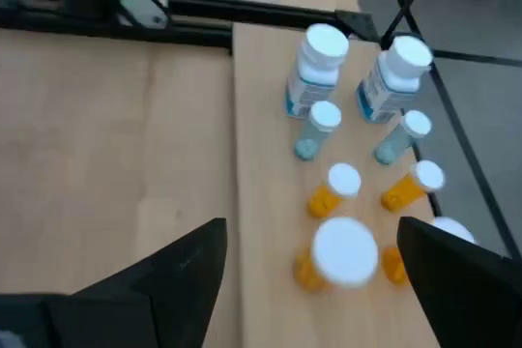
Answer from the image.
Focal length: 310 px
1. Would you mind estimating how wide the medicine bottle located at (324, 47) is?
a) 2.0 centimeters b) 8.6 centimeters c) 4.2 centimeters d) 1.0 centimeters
c) 4.2 centimeters
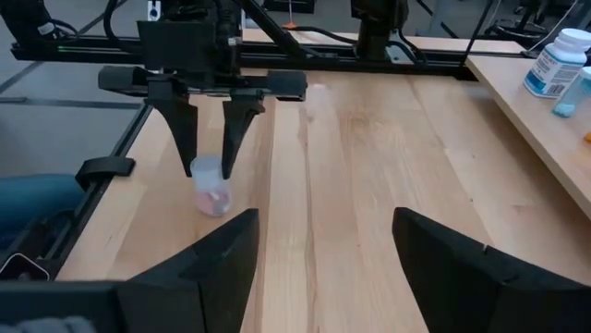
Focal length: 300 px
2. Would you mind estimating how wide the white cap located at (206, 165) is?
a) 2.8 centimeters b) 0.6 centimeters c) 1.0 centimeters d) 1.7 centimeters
a) 2.8 centimeters
